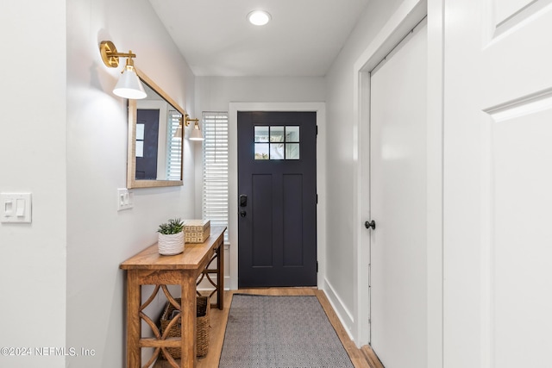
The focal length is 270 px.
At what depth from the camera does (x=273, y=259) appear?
10.1 ft

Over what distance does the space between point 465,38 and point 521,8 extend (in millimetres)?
190

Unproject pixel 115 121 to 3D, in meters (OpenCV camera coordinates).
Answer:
(-0.82, -0.32, 1.39)

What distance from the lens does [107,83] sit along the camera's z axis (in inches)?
51.4

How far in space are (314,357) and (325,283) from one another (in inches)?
44.6

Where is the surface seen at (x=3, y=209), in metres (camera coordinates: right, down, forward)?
(-1.03, 0.10, 1.02)

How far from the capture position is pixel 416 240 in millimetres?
1347

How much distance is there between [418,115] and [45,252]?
1691 mm

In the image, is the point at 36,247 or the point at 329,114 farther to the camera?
the point at 329,114

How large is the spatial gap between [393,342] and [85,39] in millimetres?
2187

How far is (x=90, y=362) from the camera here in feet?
3.82

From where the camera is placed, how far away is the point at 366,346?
194 centimetres

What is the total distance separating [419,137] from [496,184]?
0.68m

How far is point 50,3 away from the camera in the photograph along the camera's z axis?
3.32 ft

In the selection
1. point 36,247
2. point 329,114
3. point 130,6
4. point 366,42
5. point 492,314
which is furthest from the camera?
point 329,114

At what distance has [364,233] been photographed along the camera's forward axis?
1.92 m

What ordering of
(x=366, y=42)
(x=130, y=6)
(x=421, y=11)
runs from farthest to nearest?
1. (x=366, y=42)
2. (x=130, y=6)
3. (x=421, y=11)

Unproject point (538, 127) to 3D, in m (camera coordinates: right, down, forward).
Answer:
(0.56, -0.12, 0.58)

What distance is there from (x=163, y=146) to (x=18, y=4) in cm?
108

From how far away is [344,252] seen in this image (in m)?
2.34

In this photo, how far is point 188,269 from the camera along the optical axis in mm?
1408

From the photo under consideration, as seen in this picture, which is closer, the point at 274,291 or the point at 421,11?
the point at 421,11

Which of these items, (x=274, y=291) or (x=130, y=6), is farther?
(x=274, y=291)
